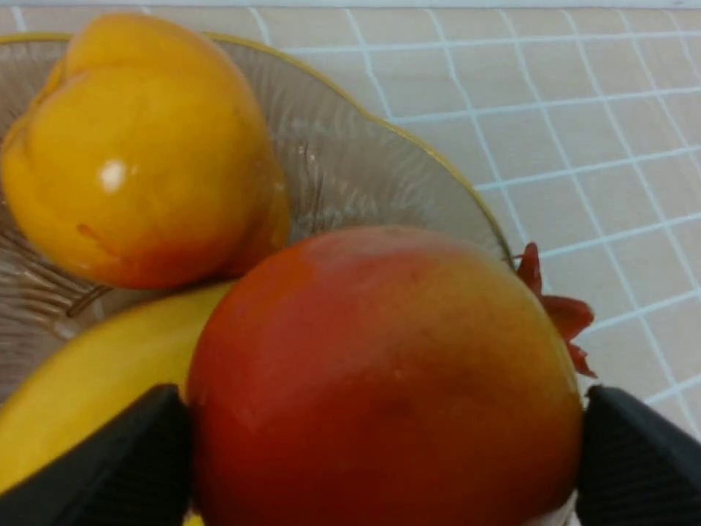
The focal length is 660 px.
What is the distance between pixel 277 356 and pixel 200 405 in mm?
19

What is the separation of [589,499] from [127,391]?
0.418 feet

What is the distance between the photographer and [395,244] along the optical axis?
0.369 feet

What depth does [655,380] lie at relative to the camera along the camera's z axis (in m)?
0.31

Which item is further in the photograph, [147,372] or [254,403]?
[147,372]

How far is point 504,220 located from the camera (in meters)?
0.31

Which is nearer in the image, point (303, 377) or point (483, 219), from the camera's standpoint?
point (303, 377)

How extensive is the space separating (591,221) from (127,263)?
9.43 inches

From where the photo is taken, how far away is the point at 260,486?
0.10 meters

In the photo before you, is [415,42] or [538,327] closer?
[538,327]

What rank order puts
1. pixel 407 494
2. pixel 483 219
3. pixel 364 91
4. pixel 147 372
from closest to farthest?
pixel 407 494
pixel 147 372
pixel 483 219
pixel 364 91

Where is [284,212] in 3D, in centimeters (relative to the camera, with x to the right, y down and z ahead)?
(-2.2, -1.7, 22.3)

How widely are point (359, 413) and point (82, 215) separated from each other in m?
0.11

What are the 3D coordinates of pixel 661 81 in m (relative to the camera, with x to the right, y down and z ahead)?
(0.192, -0.112, 0.404)

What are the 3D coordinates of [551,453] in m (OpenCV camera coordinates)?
(0.031, 0.029, 0.101)

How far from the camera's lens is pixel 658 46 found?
0.42 m

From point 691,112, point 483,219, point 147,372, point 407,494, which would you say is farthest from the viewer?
point 691,112

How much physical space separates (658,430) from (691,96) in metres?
0.38

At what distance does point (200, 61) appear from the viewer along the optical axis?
7.38 inches

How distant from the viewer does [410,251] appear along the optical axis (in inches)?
4.32

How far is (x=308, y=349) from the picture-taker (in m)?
0.10

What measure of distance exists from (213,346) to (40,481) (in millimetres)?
33

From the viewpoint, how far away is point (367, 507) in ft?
0.30
